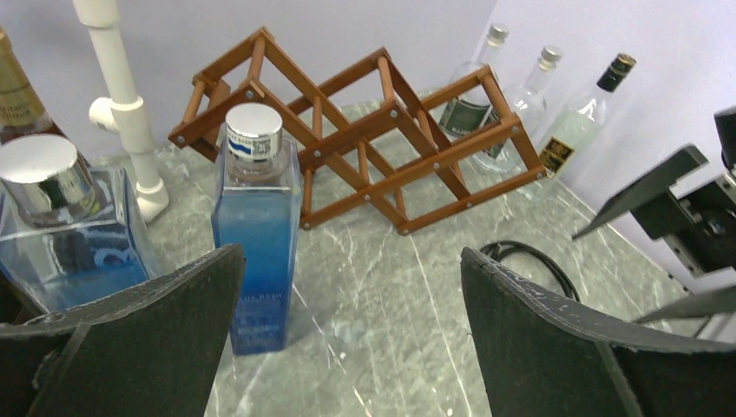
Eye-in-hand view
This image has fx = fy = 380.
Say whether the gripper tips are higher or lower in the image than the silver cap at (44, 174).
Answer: Lower
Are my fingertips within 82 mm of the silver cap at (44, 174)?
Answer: No
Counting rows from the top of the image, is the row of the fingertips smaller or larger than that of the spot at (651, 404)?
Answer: Smaller
